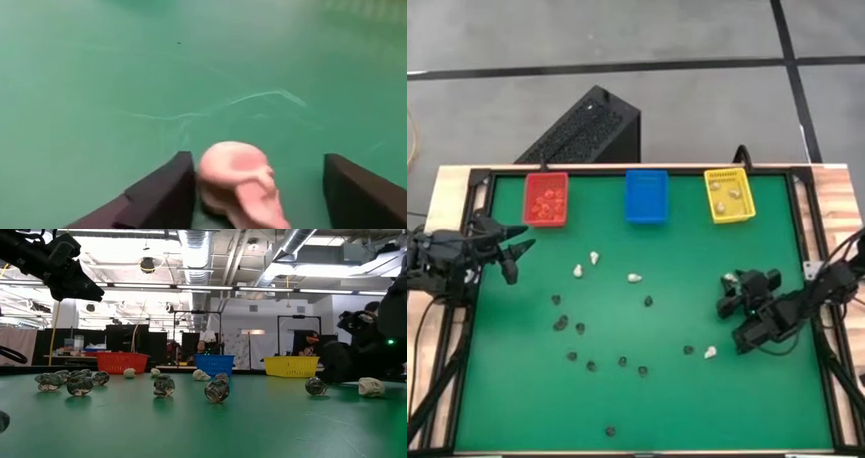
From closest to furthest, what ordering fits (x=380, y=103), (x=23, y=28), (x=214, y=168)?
(x=214, y=168) < (x=380, y=103) < (x=23, y=28)

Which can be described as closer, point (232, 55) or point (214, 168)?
point (214, 168)

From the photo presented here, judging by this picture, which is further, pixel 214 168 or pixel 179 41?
pixel 179 41

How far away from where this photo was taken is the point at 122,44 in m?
0.15

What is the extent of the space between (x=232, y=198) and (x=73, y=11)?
4.94 inches

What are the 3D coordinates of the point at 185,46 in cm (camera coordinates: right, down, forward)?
(-0.8, -3.0, 14.5)

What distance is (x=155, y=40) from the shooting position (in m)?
0.15

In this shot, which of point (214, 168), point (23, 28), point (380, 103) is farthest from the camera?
point (23, 28)

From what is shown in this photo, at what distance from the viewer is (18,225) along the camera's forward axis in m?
0.10

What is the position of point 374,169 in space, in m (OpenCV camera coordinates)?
(0.057, 0.018, 0.104)

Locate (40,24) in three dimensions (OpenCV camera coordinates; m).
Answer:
(-0.076, -0.042, 0.159)

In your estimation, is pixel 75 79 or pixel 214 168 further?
pixel 75 79

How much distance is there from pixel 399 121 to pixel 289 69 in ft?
0.15

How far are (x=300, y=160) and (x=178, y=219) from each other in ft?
0.15

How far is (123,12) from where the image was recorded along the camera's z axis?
16.2cm

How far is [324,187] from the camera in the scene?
10.0cm

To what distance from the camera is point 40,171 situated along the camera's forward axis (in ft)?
0.36

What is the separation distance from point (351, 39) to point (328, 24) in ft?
0.04

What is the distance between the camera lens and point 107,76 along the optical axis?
0.446 feet

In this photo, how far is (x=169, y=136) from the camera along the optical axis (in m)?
0.12

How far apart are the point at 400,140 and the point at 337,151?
23 mm

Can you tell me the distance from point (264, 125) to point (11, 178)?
0.281ft

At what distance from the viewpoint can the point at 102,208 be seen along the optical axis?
0.07 meters
